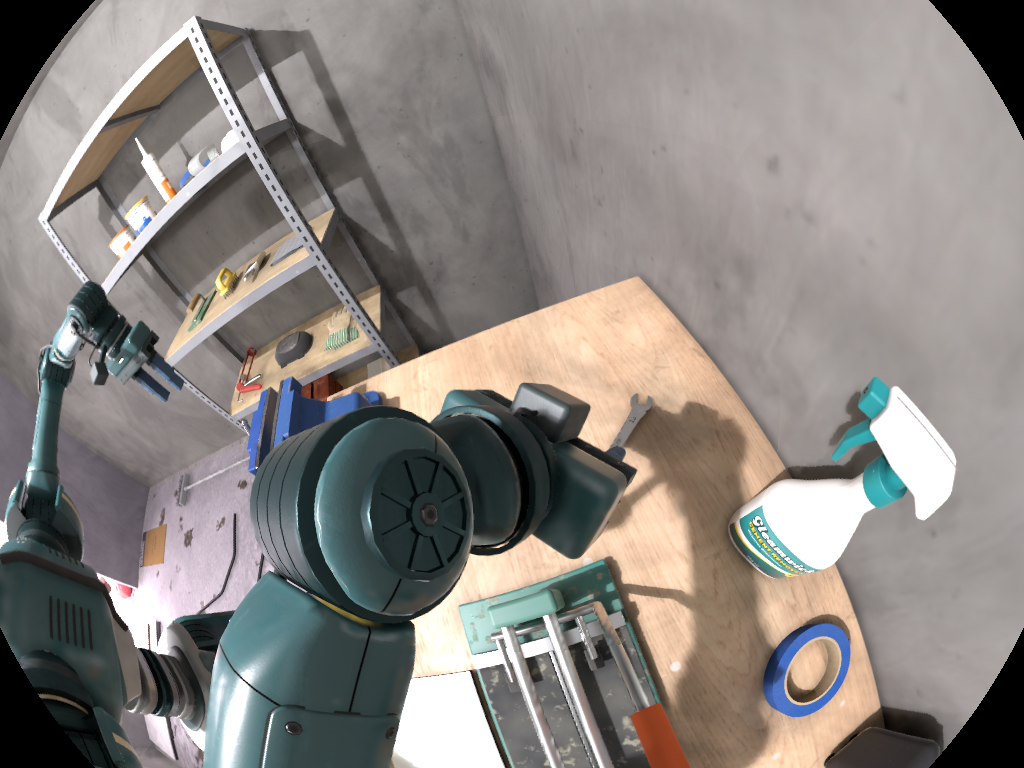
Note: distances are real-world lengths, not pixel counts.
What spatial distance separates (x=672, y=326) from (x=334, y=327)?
127.4cm

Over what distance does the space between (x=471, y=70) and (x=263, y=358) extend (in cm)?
154.8

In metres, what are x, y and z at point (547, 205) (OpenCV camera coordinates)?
(0.106, -0.531, 0.919)

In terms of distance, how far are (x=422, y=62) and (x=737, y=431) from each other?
4.503 feet

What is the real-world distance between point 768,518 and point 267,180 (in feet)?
3.856

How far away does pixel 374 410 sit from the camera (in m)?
0.088

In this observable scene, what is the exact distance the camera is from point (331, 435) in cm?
7.4

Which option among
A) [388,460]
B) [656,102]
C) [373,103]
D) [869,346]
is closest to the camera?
[388,460]

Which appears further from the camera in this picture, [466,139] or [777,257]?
[466,139]

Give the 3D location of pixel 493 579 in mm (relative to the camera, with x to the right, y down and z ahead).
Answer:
(-21, 222, 345)

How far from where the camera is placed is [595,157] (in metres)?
0.514

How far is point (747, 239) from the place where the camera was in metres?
0.281

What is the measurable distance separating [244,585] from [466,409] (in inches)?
82.62

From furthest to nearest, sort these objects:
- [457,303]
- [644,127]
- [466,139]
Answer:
1. [457,303]
2. [466,139]
3. [644,127]

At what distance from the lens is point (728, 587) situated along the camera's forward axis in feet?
0.900

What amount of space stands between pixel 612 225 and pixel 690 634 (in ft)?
2.160

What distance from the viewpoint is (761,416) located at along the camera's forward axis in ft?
1.194

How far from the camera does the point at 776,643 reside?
215 millimetres

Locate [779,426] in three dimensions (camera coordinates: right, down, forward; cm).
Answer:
(33.1, 5.3, 33.0)

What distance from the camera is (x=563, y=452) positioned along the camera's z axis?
6.33 inches

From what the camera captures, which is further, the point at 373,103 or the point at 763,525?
the point at 373,103

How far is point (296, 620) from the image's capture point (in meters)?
0.054
